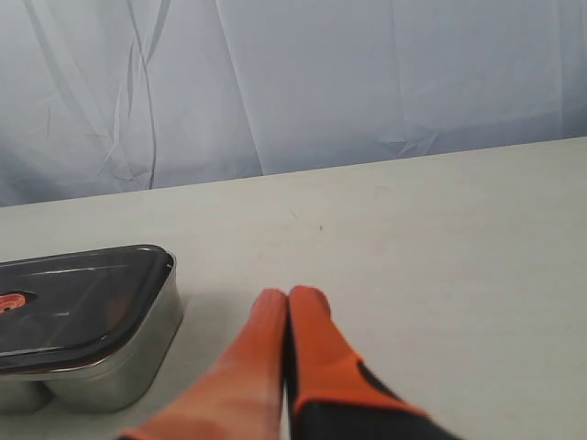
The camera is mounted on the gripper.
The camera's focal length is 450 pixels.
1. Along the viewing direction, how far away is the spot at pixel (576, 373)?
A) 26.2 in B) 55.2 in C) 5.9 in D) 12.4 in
D
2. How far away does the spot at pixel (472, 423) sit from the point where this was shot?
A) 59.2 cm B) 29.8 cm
B
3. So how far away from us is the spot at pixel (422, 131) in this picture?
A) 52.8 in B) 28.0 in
B
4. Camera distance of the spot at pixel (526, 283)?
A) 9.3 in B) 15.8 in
B
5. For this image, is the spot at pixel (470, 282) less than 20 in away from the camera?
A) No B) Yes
B
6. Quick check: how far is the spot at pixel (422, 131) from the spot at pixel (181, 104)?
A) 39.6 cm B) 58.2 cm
A
